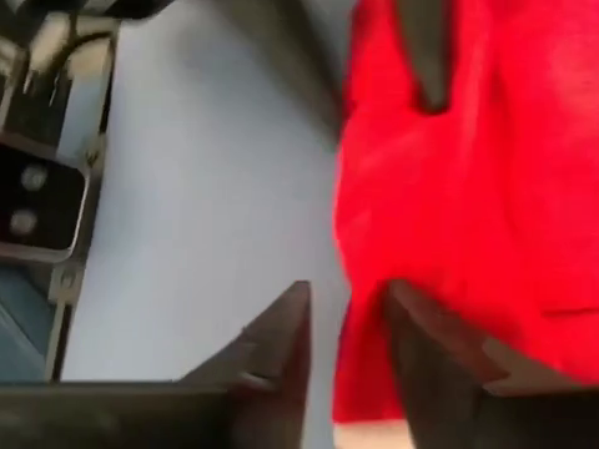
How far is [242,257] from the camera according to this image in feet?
0.492

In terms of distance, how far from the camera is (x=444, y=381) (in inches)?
2.67

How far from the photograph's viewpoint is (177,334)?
0.520 feet

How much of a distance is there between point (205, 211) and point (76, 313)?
0.086 meters

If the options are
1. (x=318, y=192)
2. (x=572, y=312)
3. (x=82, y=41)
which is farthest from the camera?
(x=82, y=41)

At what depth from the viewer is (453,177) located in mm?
103

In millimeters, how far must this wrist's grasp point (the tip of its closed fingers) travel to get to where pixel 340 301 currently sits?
20

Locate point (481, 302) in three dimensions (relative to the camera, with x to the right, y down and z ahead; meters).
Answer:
(0.045, 0.019, 0.099)

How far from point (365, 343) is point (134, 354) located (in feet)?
0.362

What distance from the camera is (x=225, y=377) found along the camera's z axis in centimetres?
5.8

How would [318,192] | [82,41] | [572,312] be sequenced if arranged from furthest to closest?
1. [82,41]
2. [318,192]
3. [572,312]

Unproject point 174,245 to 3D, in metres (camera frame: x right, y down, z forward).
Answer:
(-0.051, 0.008, 0.168)

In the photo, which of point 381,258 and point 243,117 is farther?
point 243,117

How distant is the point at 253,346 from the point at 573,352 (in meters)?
0.079

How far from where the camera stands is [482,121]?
10.9 cm

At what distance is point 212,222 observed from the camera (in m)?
0.160

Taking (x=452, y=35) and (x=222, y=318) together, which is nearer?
(x=452, y=35)

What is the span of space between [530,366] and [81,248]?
0.187 metres

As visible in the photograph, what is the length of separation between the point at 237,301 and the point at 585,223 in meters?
0.110

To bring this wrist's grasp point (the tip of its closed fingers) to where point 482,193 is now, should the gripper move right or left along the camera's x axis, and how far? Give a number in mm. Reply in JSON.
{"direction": "right", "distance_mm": 34}

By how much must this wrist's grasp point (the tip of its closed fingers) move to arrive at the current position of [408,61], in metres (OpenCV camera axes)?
(0.016, -0.064, 0.003)

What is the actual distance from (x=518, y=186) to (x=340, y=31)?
0.276 ft

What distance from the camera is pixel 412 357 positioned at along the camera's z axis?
8.2 cm

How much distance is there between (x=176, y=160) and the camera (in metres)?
0.176

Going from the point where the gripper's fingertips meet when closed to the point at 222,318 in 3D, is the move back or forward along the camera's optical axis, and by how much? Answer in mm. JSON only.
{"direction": "forward", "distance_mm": 41}

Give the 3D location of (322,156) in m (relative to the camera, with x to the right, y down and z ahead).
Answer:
(0.008, -0.024, 0.140)

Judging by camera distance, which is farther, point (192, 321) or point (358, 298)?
point (192, 321)
